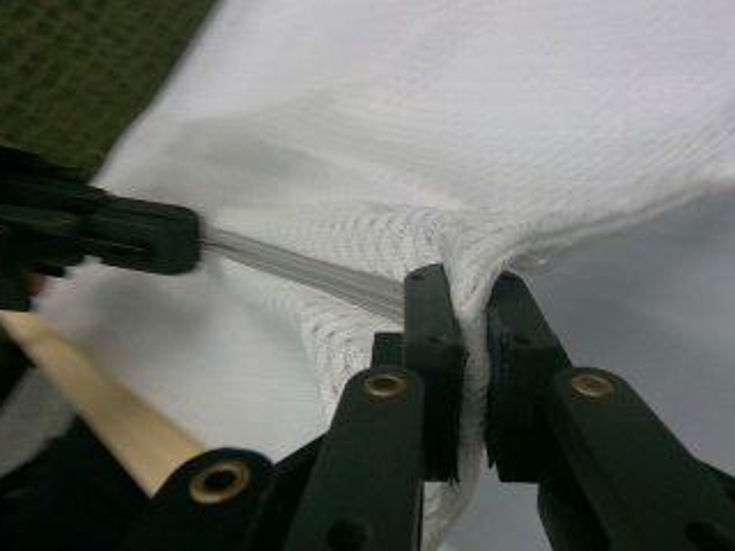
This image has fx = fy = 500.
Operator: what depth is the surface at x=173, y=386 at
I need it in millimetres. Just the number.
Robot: 260
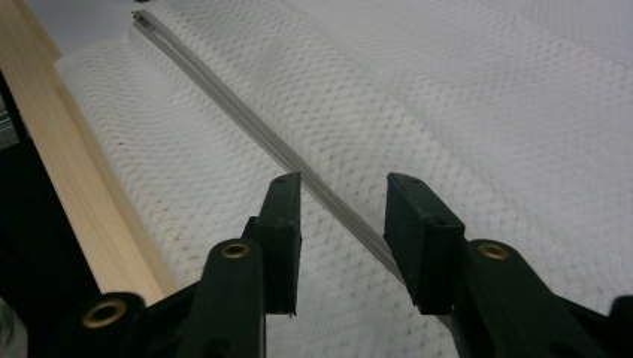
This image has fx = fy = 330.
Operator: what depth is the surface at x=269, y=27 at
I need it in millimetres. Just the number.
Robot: 218
